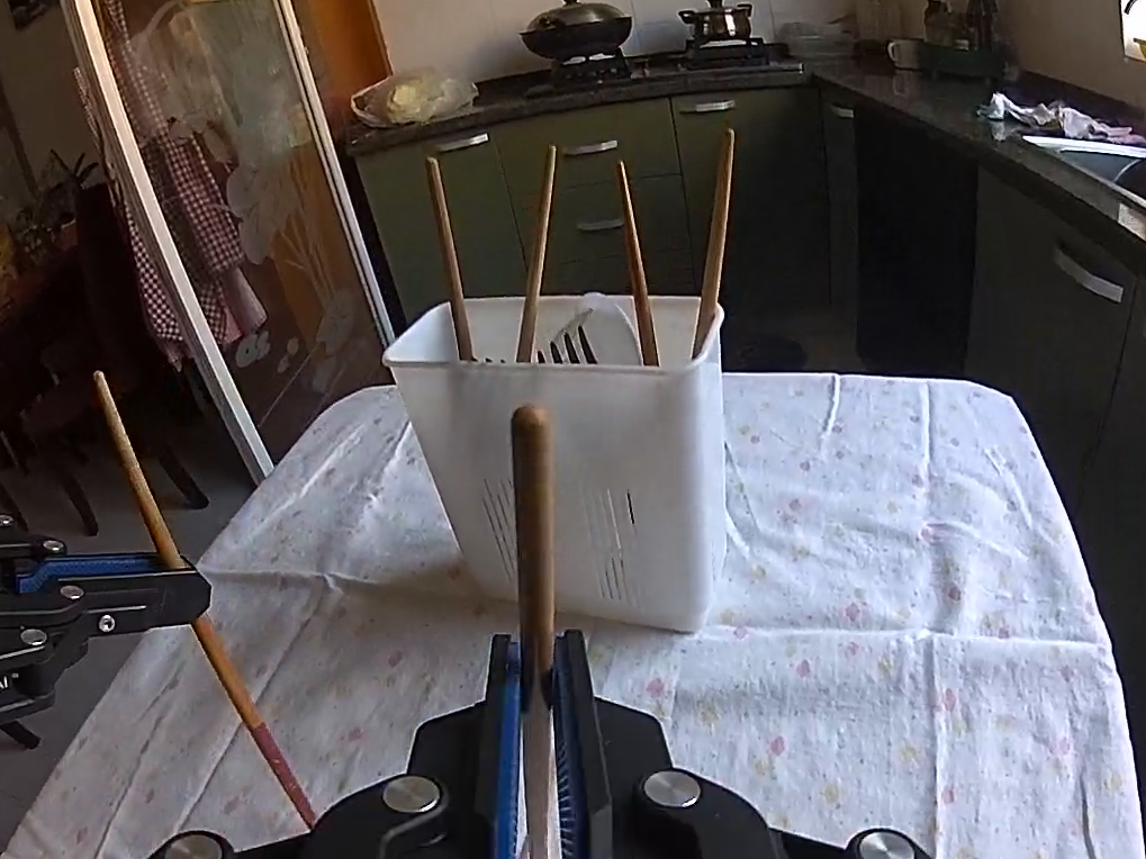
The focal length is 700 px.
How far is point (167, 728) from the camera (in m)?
0.362
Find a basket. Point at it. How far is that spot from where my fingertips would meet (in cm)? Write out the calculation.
Where the fingertips would meet: pixel (530, 684), depth ≈ 12.9 cm
Basket: pixel (597, 491), depth ≈ 30.0 cm
Forward = object depth - fingertip depth = 30.0 - 12.9 = 17.1 cm
Right of the fingertips ≈ 3.0 cm
Down from the fingertips ≈ -3.7 cm
Distance = √(forward² + right² + down²) = √(17.1² + 3.0² + (-3.7)²) = 17.8 cm
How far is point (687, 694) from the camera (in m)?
0.311
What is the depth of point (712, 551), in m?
0.319
